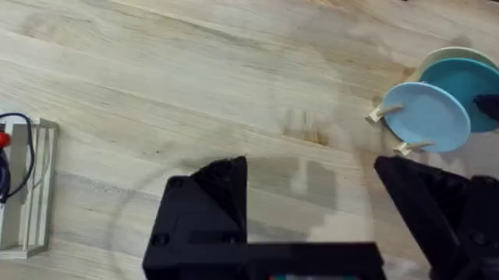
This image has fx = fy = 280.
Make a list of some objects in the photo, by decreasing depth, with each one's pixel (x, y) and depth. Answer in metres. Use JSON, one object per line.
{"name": "white wooden tray", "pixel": [25, 218], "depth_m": 0.399}
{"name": "light blue plate", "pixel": [428, 113], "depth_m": 0.377}
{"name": "beige plate", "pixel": [448, 52], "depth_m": 0.376}
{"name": "light blue plate", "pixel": [465, 79], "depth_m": 0.360}

